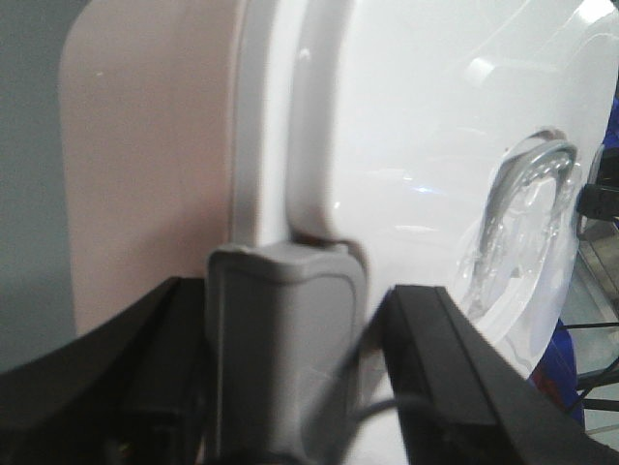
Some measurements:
- depth at pixel x=278, y=131 (centimeters): 8.8
- can see the white bin: yes
- glossy white lid position in the image: x=416, y=116
- pixel x=568, y=82/pixel x=308, y=323 closer to camera: pixel x=308, y=323
